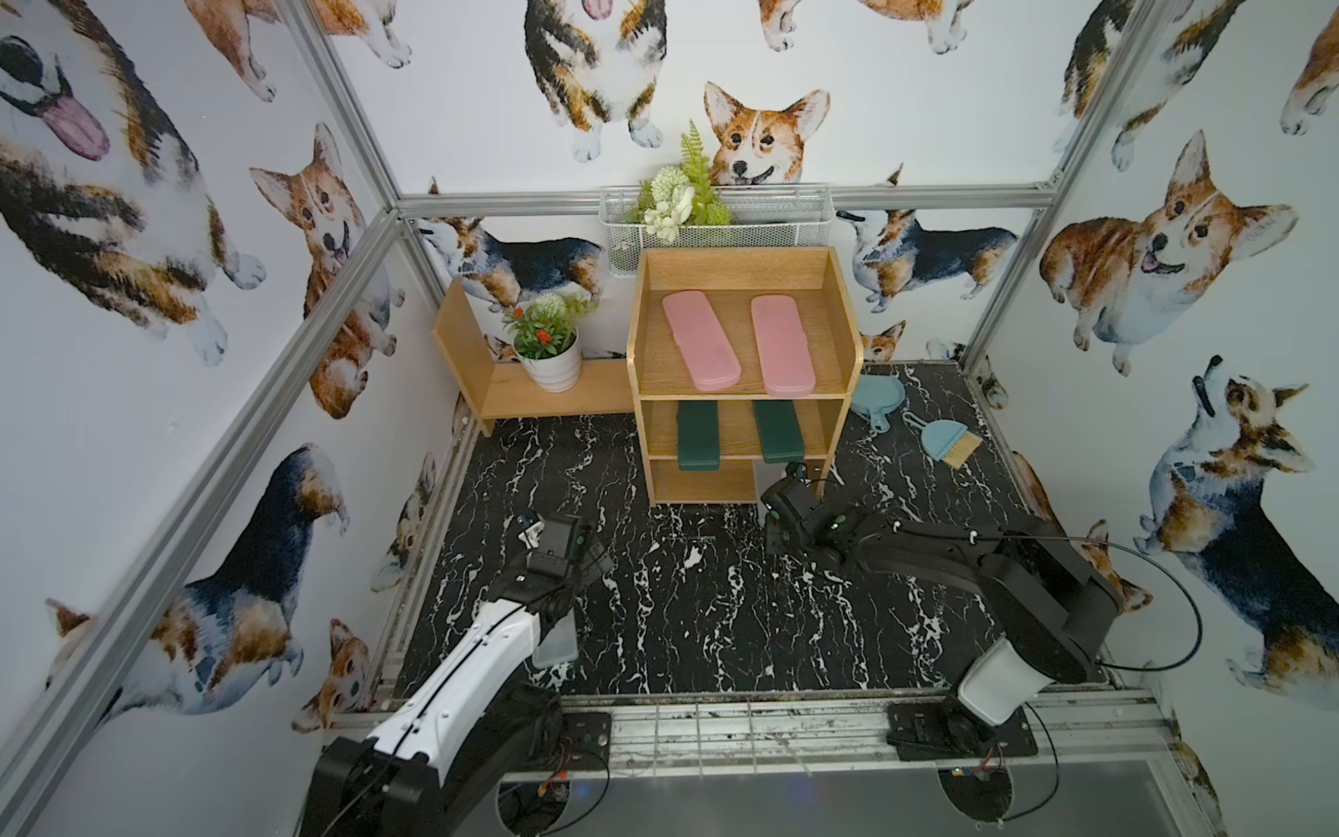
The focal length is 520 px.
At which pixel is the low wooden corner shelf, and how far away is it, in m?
(497, 390), 1.117 m
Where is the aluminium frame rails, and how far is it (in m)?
(959, 716), 0.665 m
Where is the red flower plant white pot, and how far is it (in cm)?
(547, 339), 99.2 cm
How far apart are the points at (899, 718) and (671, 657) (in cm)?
35.2
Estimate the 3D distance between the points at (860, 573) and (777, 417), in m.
0.32
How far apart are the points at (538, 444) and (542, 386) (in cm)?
12.5
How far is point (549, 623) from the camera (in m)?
0.61
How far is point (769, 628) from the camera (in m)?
0.86
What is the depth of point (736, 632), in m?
0.86
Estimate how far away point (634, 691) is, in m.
0.80
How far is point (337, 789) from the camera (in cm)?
39.7
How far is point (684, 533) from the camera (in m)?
0.97
